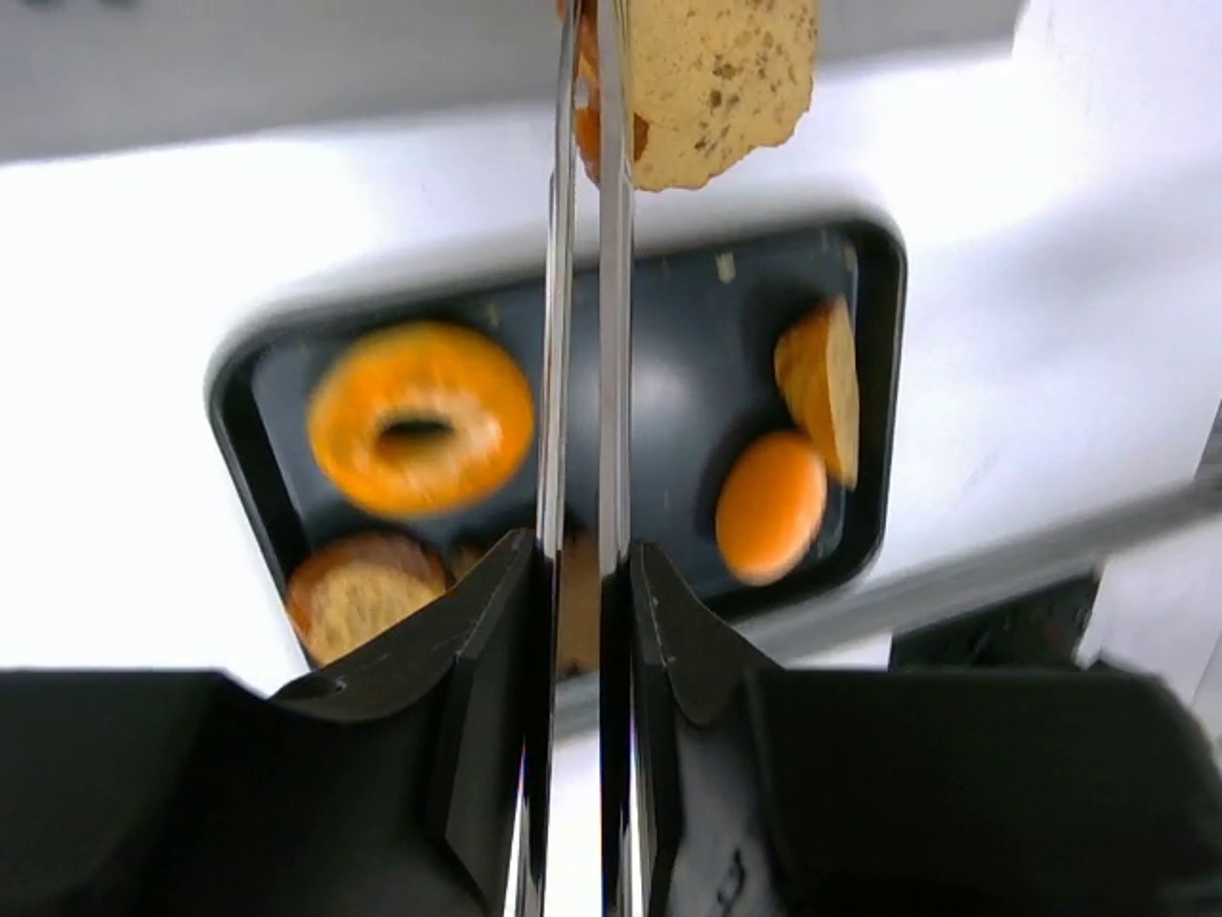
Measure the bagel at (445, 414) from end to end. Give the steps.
Physical size ≈ 9.5 cm
Endpoints: (312, 445), (530, 395)
Apparent size = √((530 − 312)² + (445 − 395)²) = 224 px
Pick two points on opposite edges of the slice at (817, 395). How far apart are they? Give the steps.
Physical size ≈ 4.1 cm
Endpoints: (784, 398), (858, 392)
Apparent size = √((858 − 784)² + (398 − 392)²) = 74 px
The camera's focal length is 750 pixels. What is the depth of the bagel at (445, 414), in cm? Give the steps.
Distance = focal length × physical size ÷ apparent size = 750 × 9.5 ÷ 224 = 31.8 cm
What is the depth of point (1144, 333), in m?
0.502
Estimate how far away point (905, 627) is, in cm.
54.7
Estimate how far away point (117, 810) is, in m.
0.033
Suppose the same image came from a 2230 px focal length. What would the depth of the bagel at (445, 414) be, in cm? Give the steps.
Distance = focal length × physical size ÷ apparent size = 2230 × 9.5 ÷ 224 = 94.6 cm
